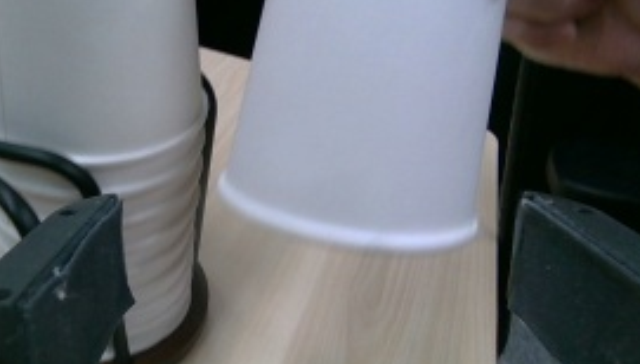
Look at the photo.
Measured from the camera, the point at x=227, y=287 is 11.6 in away.
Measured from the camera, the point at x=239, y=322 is 10.9 in away.
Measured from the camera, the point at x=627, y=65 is 9.5 in away.
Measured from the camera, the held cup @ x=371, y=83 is 5.1 in away.
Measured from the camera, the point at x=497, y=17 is 5.5 in away.
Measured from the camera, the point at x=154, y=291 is 8.6 in away.
